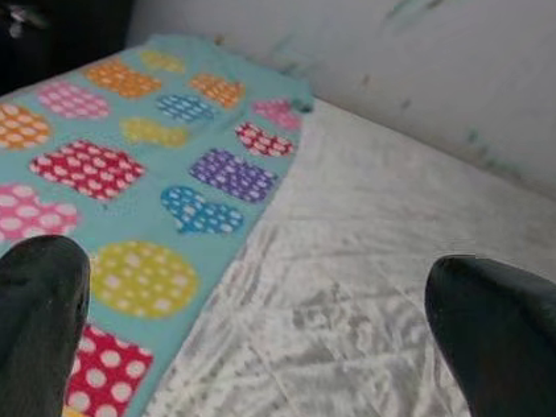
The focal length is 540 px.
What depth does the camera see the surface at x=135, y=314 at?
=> 57.4 cm.
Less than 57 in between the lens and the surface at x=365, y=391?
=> yes
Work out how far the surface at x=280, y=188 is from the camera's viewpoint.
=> That's 95.0 cm.
